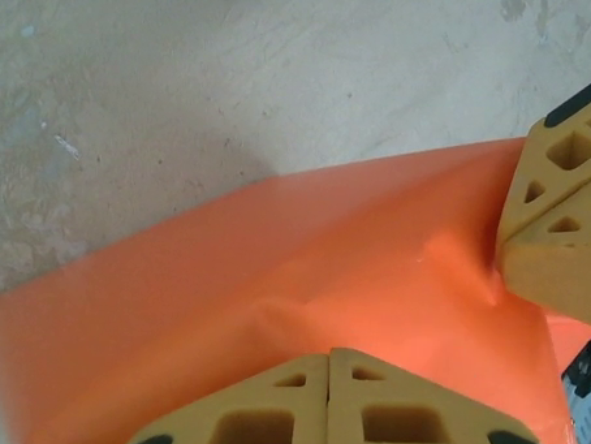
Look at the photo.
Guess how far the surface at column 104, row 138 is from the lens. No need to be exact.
22 centimetres.
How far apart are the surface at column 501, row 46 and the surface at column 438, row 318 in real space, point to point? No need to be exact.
34 centimetres.
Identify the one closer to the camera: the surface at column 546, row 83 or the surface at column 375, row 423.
The surface at column 375, row 423.
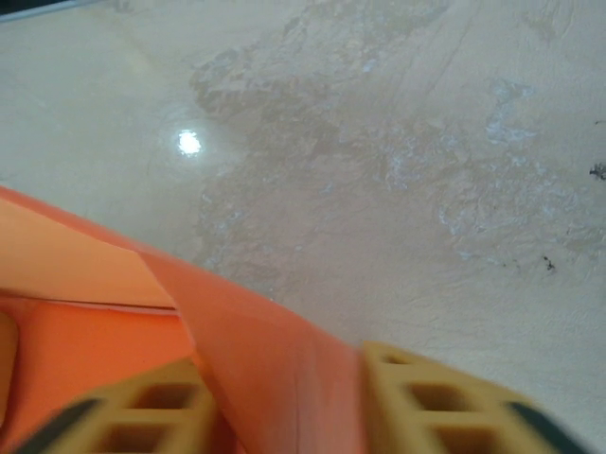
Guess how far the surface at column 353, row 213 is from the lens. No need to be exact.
28 centimetres.
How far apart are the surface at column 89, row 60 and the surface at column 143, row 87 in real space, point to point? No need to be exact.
11 centimetres.
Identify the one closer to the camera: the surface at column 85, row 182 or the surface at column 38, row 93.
The surface at column 85, row 182.
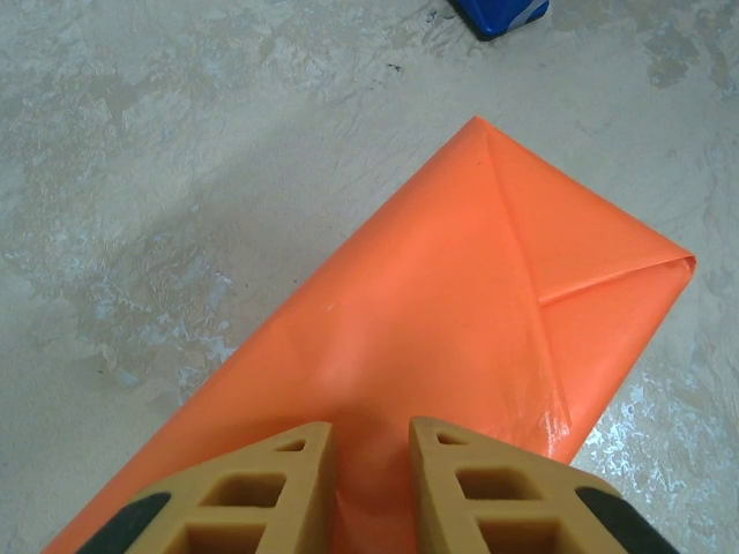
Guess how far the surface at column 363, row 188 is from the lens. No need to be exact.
28 centimetres.
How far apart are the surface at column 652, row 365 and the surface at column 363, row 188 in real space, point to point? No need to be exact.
20 centimetres.
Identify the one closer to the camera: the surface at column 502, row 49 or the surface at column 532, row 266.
The surface at column 532, row 266.
